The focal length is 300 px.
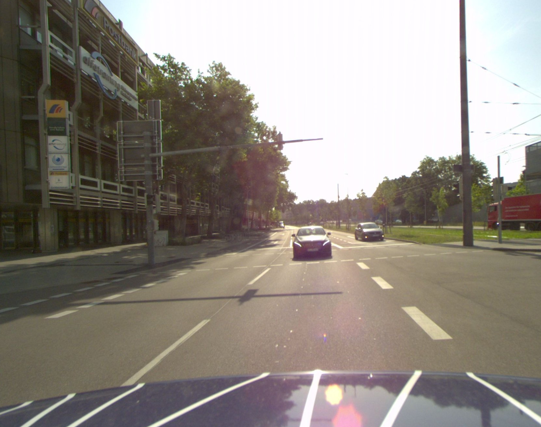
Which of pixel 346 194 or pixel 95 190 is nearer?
pixel 95 190

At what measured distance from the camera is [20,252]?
23314 mm

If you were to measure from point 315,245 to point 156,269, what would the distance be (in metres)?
7.01

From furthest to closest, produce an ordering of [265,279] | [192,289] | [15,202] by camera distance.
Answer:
[15,202]
[265,279]
[192,289]

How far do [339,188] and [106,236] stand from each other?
44.7m

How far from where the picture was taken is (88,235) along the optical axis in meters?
29.7

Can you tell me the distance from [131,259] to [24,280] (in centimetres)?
561

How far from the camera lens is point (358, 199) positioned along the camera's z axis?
39.5 meters

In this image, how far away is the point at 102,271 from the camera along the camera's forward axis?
45.7ft

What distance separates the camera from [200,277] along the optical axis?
11.0 m

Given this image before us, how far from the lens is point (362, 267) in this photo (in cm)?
1036

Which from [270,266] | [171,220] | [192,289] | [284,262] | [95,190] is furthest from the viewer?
[171,220]

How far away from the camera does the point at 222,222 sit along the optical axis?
67932mm

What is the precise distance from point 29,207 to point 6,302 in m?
16.2

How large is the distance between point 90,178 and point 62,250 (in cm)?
574

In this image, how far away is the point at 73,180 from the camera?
2177 cm

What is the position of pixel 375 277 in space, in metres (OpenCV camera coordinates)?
(3.25, 1.92, 8.45)

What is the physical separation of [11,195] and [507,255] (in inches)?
987

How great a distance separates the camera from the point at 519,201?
83.8ft

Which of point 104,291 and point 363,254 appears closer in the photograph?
point 104,291

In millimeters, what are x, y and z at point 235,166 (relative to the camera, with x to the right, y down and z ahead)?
(-2647, -4156, 27036)

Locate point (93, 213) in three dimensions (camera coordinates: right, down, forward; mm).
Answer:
(-15847, 17, 30734)
